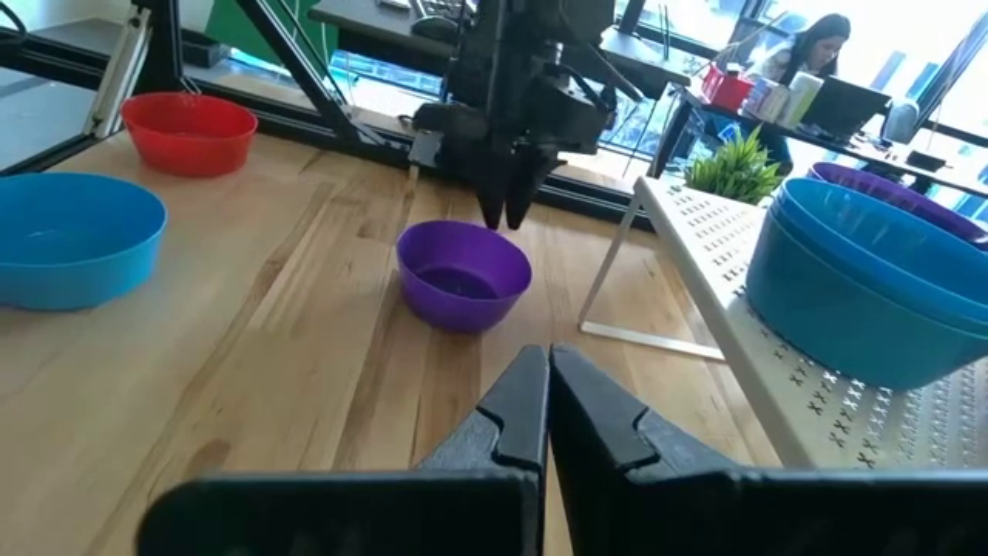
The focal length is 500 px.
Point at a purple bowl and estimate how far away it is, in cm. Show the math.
Location: (465, 267)
Edges: (400, 276), (531, 276)
Apparent size = 531 − 400 = 131 px
Physical size ≈ 11.4 cm
Distance from the camera = focal length × physical size ÷ apparent size = 500 × 11.4 ÷ 131 = 43.5 cm
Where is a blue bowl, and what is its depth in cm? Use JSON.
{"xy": [84, 221], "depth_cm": 38.0}
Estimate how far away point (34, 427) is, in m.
0.263
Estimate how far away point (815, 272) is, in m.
0.216
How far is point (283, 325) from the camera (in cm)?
37.1
